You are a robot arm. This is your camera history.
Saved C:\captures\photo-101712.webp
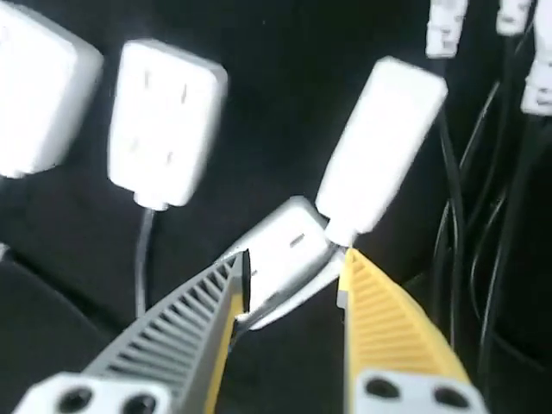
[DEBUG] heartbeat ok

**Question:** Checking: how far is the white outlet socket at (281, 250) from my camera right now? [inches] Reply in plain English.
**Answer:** Estimated at 6.2 inches.

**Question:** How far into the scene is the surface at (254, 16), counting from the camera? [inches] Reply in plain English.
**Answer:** Approximately 5.4 inches.

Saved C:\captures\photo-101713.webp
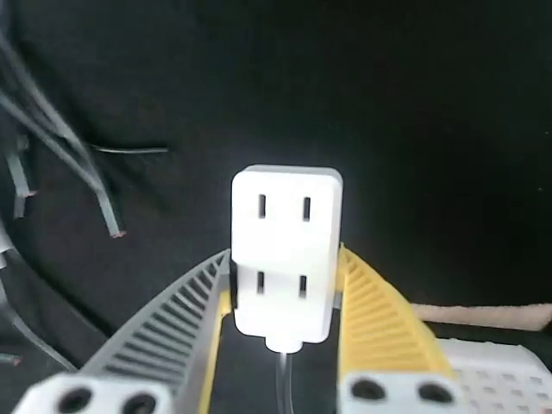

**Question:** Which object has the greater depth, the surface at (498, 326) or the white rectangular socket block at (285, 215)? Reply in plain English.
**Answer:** Looks like the surface at (498, 326).

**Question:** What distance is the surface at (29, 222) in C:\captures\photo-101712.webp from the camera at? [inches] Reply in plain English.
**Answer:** I'd estimate 6.6 inches.

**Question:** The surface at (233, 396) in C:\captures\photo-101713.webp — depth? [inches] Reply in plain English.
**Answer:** Approximately 8.3 inches.

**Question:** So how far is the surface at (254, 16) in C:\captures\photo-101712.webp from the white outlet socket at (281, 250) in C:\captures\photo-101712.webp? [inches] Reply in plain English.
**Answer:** My estimate is 3.4 inches.

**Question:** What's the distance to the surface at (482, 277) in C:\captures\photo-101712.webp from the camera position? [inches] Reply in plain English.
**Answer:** It's roughly 6.2 inches from the lens.

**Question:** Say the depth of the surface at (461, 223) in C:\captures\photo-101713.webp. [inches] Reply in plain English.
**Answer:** 6.8 inches.

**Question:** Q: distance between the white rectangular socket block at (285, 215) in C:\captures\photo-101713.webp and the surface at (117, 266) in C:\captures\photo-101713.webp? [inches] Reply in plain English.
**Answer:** Roughly 4.7 inches.

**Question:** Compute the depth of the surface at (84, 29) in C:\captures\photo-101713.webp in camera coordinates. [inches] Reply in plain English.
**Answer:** Depth: 6.8 inches.

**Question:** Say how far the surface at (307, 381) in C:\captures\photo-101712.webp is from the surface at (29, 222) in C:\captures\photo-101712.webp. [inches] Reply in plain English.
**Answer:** Looks like 5.5 inches.

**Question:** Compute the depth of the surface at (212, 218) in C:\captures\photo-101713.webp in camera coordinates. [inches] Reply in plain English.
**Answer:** It's about 7.4 inches away.

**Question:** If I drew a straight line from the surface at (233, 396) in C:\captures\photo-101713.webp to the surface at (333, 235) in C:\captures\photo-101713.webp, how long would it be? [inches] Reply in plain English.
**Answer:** It comes to 5.5 inches.

